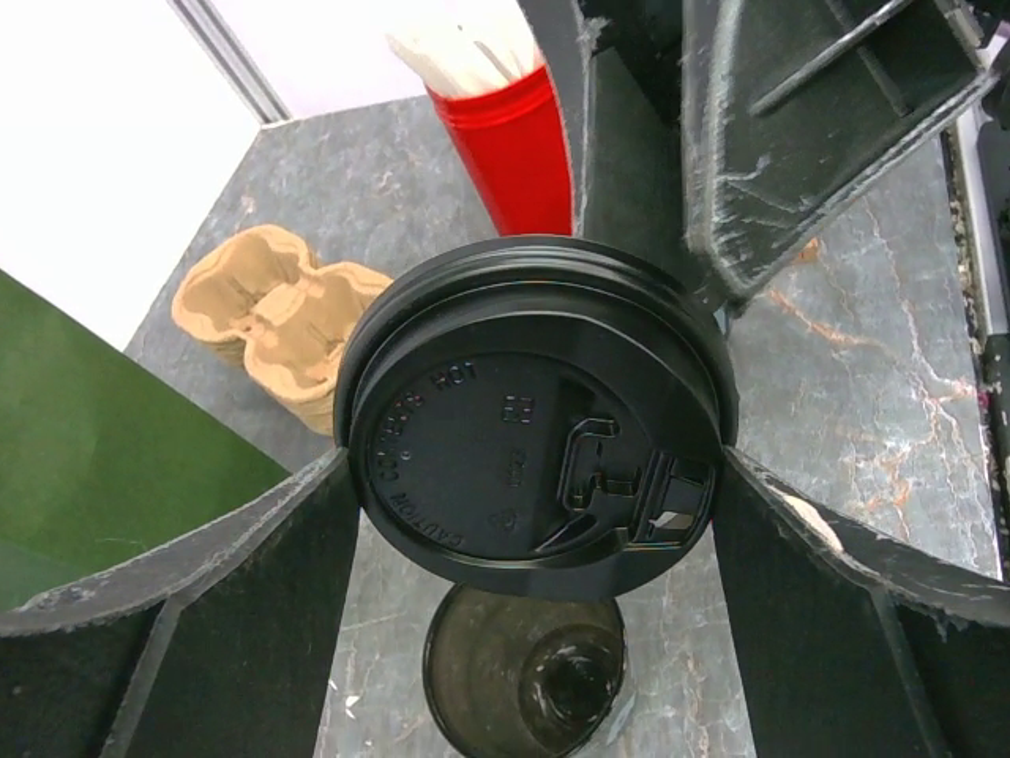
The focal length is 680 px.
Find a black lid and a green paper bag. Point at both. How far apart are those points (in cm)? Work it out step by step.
Black lid: pixel (535, 425), depth ≈ 13.7 cm
Green paper bag: pixel (48, 465), depth ≈ 27.3 cm
Offset across the image ≈ 20.1 cm
Depth offset = 27.3 − 13.7 = 13.6 cm
Distance = √(offset across the image² + depth offset²) = √(20.1² + 13.6²) = 24.3 cm
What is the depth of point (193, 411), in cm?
36.5
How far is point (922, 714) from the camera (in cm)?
6.6
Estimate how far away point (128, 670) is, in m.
0.064
